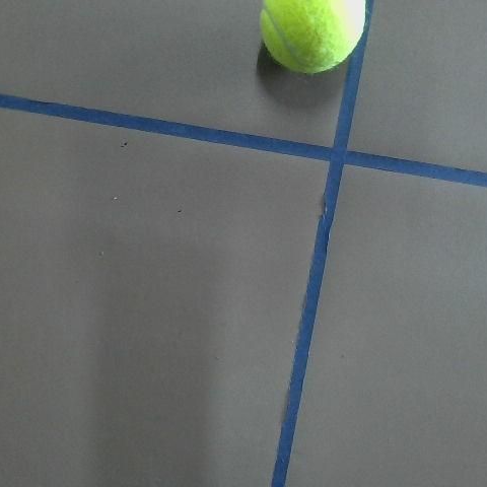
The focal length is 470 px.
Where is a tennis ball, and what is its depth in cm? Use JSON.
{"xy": [309, 36], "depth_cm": 28.7}
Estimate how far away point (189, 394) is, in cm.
36.0
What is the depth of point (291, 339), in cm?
35.4
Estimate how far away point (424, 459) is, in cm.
35.2
